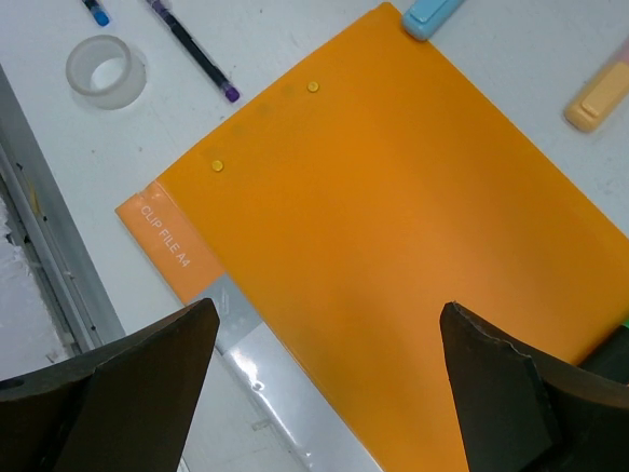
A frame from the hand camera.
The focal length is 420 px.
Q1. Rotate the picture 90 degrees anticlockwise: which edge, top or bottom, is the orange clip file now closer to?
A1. top

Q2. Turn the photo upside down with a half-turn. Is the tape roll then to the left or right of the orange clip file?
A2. right

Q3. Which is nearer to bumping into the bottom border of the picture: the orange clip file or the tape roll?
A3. the orange clip file

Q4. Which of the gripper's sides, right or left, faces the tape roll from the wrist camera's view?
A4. left

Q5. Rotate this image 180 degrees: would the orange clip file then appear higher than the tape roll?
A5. yes

